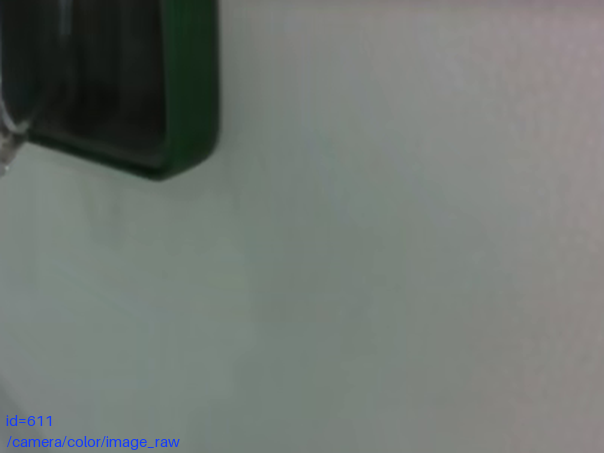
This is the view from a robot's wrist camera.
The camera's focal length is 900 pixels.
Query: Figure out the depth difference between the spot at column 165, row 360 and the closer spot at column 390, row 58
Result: It's 0.08m deeper.
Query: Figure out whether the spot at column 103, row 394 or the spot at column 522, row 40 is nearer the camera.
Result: The nearer one is the spot at column 522, row 40.
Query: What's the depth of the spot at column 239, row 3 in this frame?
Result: It's roughly 0.19m from the lens.
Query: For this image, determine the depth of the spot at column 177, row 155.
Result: Looks like 0.20m.
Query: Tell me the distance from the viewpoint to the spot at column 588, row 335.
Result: Maybe 0.17m.
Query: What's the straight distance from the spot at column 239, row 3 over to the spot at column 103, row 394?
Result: Estimated: 0.14m.
